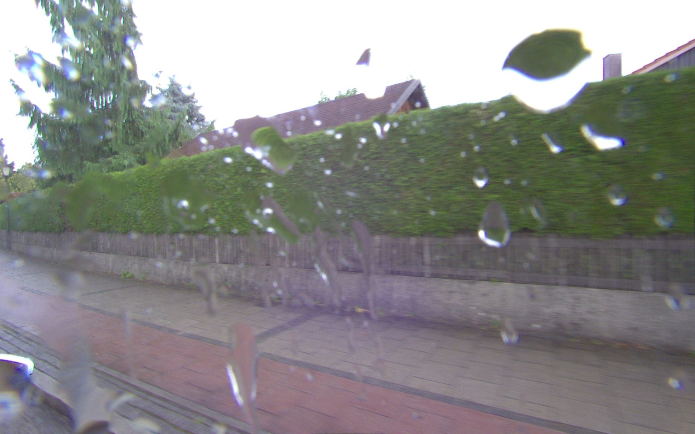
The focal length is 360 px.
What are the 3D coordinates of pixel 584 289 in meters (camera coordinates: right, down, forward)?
(2.50, 0.67, 3.76)

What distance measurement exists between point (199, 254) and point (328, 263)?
10.7ft

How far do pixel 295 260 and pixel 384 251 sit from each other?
1.66 meters

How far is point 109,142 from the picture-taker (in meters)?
12.8

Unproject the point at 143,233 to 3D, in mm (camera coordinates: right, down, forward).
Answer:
(-4875, 227, 8465)

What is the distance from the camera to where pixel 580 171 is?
12.1ft

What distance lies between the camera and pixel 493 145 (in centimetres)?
415

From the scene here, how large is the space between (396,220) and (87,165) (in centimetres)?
1380

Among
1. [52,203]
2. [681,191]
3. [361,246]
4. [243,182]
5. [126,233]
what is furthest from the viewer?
[52,203]

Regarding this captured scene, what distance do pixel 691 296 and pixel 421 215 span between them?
2.73m

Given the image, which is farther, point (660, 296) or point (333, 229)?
point (333, 229)

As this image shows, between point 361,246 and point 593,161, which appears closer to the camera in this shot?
point 593,161

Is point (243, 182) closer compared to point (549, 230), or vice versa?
point (549, 230)

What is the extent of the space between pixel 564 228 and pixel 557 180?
1.66ft

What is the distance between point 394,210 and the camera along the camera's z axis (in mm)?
4819

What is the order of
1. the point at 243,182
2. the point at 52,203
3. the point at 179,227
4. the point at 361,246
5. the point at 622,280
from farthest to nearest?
the point at 52,203, the point at 179,227, the point at 243,182, the point at 361,246, the point at 622,280

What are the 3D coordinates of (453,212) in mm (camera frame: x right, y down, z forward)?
(1306, -131, 4383)

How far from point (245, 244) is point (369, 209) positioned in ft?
8.69

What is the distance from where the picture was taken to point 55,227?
12275 millimetres

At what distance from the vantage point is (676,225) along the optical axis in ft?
11.0

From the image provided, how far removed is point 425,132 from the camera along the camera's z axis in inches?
182

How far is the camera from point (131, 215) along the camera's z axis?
28.3 ft

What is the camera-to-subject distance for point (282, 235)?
5990mm
